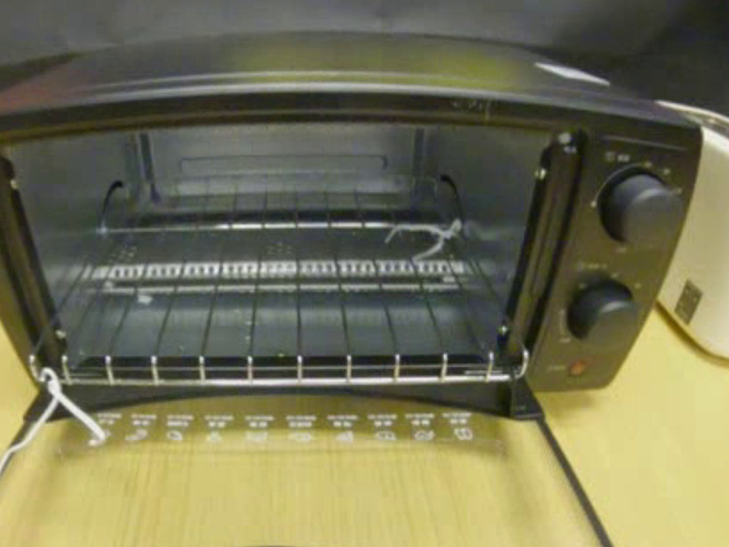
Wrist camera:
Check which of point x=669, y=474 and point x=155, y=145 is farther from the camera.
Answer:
point x=155, y=145
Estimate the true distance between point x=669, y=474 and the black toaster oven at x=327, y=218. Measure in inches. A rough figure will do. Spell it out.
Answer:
twelve inches
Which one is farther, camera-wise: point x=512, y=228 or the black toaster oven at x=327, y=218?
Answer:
the black toaster oven at x=327, y=218
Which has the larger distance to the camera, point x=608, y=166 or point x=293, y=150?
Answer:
point x=293, y=150
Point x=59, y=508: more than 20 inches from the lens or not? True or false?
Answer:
false
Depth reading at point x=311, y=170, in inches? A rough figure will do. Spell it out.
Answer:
eighteen inches
